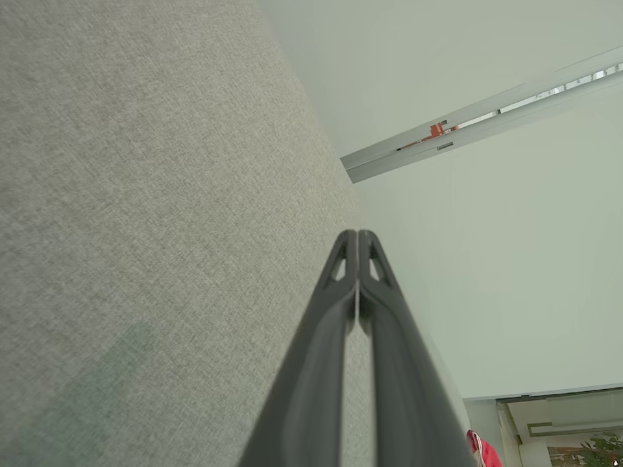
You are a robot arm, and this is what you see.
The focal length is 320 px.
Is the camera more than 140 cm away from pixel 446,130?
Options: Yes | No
No
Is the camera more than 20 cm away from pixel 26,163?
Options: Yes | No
No
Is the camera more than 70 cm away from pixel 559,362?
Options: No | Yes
Yes
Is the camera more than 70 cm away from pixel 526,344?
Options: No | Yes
Yes
